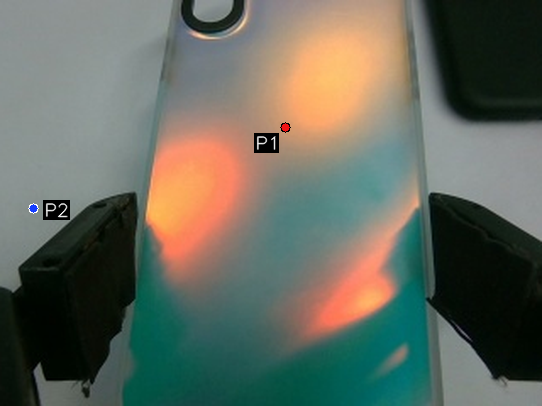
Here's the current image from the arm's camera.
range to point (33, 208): 5.0 inches
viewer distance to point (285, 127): 3.5 inches
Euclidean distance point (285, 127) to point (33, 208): 3.9 inches
